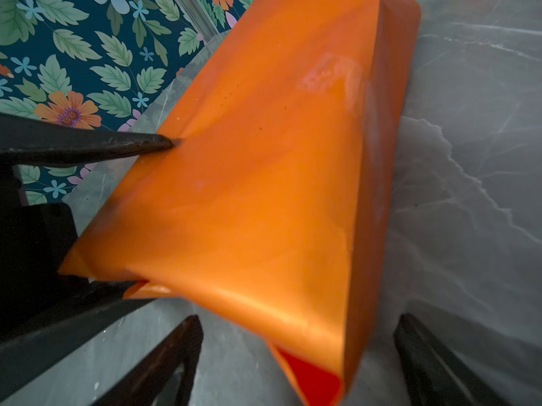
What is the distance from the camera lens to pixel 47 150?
10.7 centimetres

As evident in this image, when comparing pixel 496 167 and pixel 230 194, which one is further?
pixel 496 167

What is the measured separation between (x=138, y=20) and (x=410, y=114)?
666 mm

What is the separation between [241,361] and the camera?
0.128m

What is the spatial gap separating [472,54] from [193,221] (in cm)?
21.0

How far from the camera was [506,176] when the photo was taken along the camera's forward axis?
98 mm

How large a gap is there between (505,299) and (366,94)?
0.306ft

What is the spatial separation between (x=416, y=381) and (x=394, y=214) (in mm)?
71

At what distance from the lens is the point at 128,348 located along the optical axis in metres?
0.181

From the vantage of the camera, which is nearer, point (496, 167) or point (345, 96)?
point (345, 96)

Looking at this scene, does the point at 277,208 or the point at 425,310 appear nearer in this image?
the point at 277,208

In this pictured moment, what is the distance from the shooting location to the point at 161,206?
0.327ft

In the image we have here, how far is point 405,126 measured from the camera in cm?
14.4

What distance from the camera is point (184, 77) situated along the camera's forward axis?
514 mm

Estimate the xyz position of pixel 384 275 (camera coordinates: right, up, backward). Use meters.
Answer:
(0.057, -0.034, -0.108)

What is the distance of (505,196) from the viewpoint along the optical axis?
94 mm

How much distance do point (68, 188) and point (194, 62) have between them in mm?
381

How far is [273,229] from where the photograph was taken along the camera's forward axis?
6.4cm

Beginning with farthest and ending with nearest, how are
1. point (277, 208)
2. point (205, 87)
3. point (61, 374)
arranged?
point (61, 374), point (205, 87), point (277, 208)

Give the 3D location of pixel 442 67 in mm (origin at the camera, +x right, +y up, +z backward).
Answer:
(128, 95, -152)

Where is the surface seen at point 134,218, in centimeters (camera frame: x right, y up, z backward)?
(-5.7, -0.6, -10.5)

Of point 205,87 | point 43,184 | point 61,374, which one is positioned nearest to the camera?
point 205,87

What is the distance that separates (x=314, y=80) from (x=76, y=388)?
0.257 m
